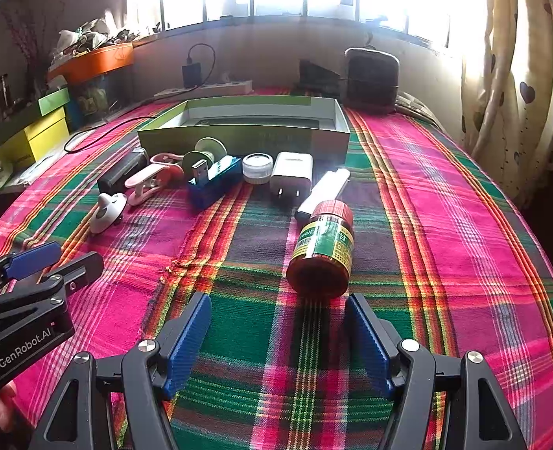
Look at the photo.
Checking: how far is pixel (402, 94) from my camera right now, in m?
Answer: 0.487
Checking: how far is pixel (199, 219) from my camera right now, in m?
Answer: 0.174
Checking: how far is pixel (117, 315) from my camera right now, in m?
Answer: 0.112
